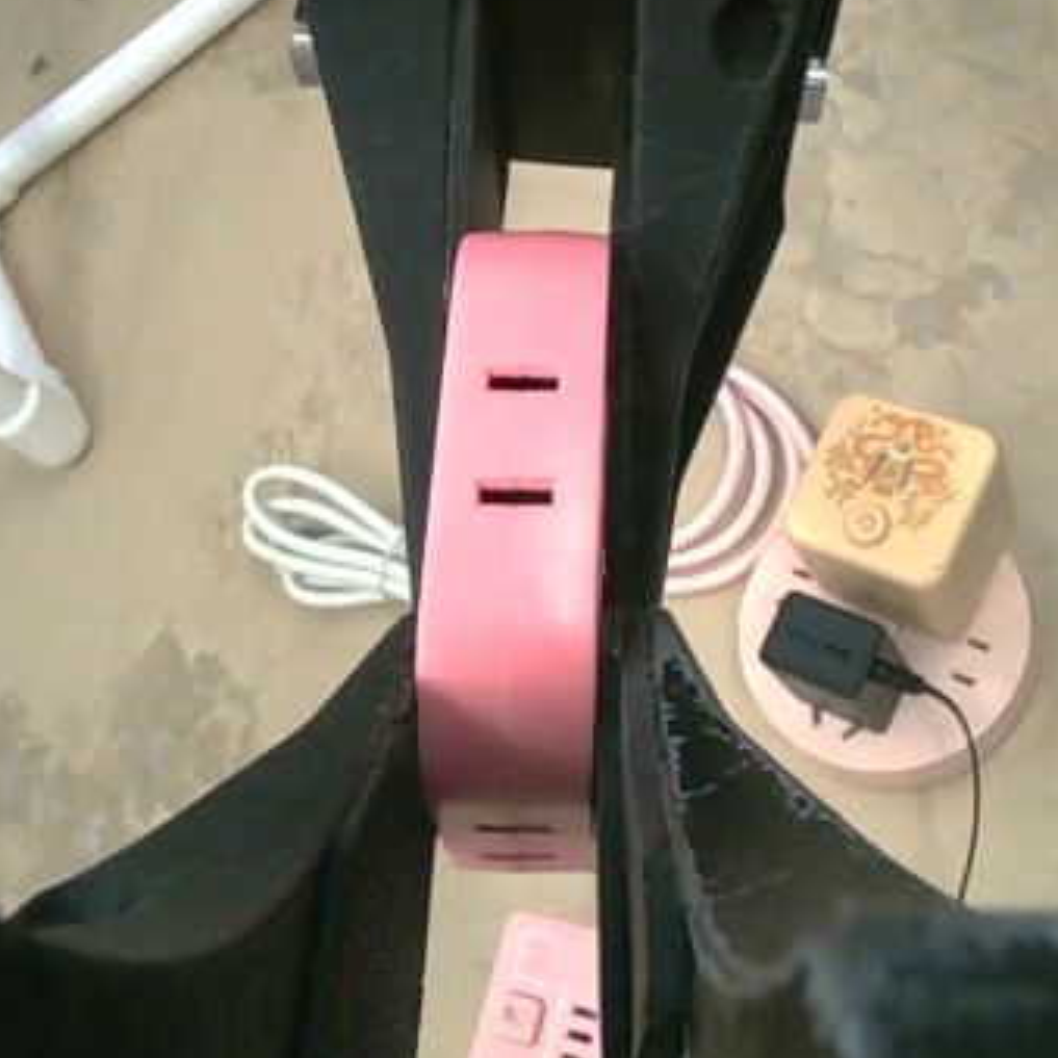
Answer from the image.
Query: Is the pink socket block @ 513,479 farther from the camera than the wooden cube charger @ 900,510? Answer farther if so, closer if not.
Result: Closer.
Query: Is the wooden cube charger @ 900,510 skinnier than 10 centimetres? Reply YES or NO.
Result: YES.
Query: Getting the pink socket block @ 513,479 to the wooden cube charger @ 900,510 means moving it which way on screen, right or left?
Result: Right.
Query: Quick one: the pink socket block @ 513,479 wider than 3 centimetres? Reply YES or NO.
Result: NO.
